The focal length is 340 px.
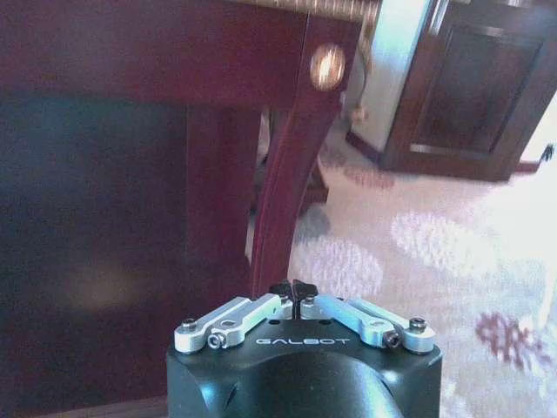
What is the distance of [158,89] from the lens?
0.371 metres

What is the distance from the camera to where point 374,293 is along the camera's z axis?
1.021 m

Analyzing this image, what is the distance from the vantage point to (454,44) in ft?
4.892
